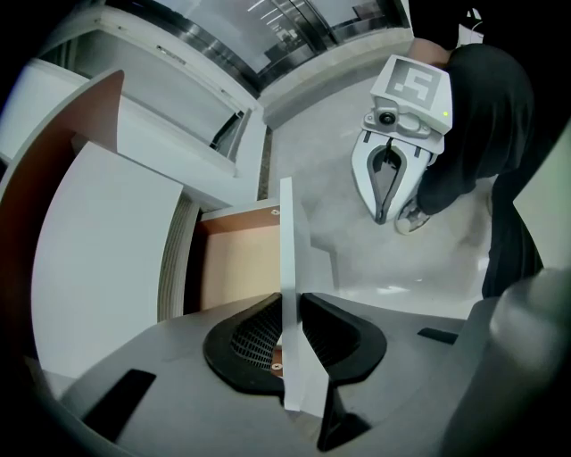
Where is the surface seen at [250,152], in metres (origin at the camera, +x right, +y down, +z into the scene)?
(-0.284, -0.566, 0.914)

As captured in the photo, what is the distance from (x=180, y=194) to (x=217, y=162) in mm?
716

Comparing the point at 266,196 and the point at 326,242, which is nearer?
the point at 326,242

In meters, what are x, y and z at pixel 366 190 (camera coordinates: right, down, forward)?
(0.092, -0.044, 0.143)

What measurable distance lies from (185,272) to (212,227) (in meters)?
0.073

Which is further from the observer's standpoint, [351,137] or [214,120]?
[214,120]

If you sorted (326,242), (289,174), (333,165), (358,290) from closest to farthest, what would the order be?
(358,290) → (326,242) → (333,165) → (289,174)

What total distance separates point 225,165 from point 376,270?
91.8 cm

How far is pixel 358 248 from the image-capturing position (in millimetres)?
500

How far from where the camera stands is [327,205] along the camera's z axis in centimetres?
63.8

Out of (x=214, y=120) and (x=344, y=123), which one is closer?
(x=344, y=123)

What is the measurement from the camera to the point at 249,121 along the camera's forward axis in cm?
98.8

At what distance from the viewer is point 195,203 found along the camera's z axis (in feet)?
0.496

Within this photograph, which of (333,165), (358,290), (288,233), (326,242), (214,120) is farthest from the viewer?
(214,120)

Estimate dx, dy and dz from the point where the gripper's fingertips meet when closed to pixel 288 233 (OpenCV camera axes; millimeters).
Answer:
(-8, -49, 5)

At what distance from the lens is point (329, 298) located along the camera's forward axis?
0.096 metres

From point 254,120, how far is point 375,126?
4.471 ft

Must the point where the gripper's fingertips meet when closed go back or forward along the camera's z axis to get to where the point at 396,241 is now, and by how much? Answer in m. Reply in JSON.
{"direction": "forward", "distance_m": 0.310}

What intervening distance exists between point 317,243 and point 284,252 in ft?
1.727

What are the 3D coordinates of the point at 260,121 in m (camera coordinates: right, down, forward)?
(-0.279, -1.050, 1.121)

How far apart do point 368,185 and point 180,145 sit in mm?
805

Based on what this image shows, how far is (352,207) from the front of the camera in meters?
0.560

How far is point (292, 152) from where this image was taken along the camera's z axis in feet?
3.074

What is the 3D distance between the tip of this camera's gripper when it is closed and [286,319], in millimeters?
26

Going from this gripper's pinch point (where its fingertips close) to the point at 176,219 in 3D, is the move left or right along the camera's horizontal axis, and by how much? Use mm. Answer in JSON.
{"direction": "left", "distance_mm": 136}

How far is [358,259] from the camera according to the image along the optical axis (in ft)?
1.602

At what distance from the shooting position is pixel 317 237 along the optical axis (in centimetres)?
62.4
